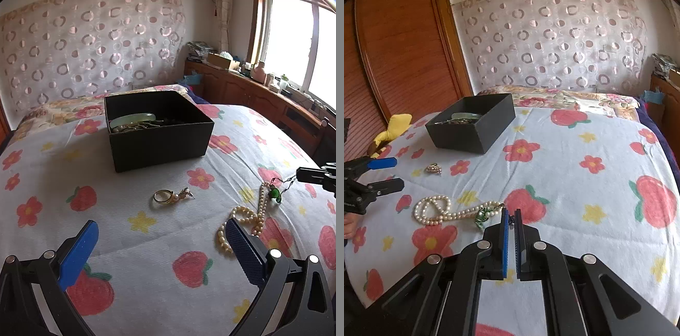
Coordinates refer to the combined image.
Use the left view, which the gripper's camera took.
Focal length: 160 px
(1) Please report the distance between the lens and the green pendant at [275, 193].
[1] 8.3 cm
[2] 1.8 cm
[3] 17.6 cm
[4] 3.9 cm
Solution: [3] 17.6 cm
(2) How much distance separates the camera from the earring at [183, 194]?
[1] 7.9 cm
[2] 16.6 cm
Solution: [2] 16.6 cm
(3) If I'm looking through this camera, how far away is the wooden counter at [266, 96]?
[1] 70.5 cm
[2] 108.9 cm
Solution: [2] 108.9 cm
